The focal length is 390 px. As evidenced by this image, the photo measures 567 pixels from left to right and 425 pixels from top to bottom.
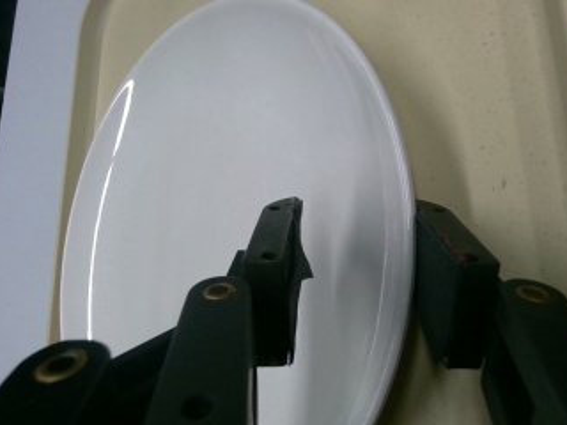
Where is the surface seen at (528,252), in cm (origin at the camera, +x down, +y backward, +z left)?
(1.0, -9.0, -6.1)

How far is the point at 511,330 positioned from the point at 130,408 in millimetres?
62

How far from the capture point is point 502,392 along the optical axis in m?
0.064

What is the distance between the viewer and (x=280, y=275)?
0.240 ft

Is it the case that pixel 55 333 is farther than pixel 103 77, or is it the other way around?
pixel 103 77

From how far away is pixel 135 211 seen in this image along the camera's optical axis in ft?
0.667

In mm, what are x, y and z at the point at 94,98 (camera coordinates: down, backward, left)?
(-76, -267, 125)

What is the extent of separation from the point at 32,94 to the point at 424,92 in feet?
1.275

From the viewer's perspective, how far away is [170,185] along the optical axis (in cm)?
18.8

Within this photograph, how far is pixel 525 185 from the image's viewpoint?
3.64 inches

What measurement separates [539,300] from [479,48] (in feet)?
0.254

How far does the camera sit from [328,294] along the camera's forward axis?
0.386 feet

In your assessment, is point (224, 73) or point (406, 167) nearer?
point (406, 167)

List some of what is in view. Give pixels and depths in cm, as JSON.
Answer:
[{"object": "tray", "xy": [498, 115], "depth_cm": 9.9}, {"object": "plate", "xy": [233, 160], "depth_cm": 16.3}]

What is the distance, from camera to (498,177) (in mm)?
97

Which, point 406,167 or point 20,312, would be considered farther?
point 20,312

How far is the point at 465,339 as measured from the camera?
0.070m

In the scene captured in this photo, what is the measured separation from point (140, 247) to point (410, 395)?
14.7cm
